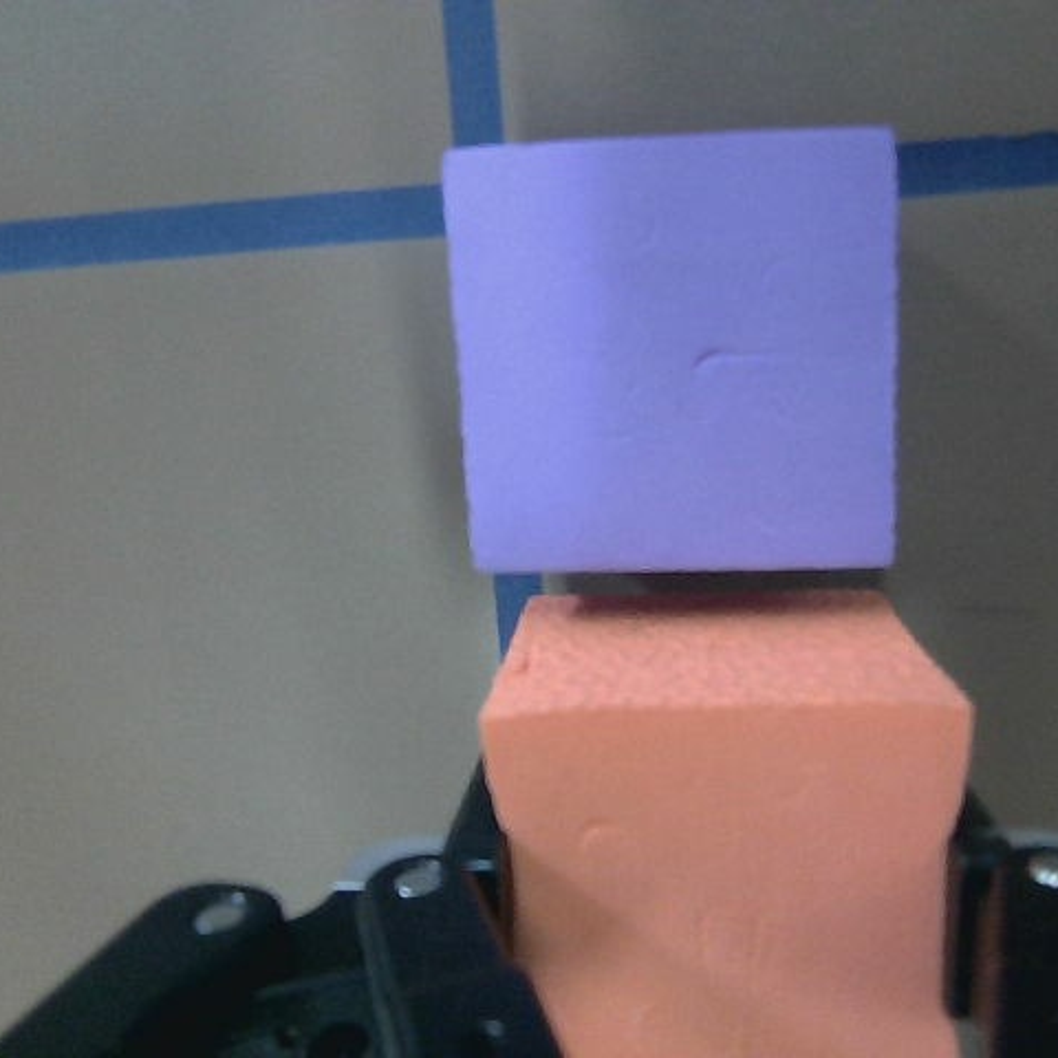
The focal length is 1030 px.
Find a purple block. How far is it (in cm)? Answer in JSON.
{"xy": [675, 351], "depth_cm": 13.9}
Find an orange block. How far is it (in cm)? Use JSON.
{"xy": [726, 803], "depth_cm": 12.6}
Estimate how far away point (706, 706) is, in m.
0.124
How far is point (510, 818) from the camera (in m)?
0.127
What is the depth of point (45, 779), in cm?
22.9
